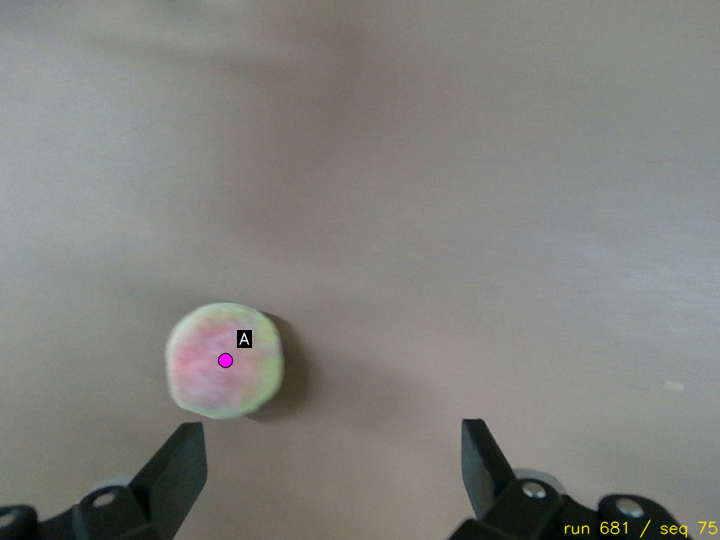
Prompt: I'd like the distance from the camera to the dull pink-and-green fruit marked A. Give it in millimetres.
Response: 267

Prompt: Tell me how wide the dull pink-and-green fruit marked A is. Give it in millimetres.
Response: 76

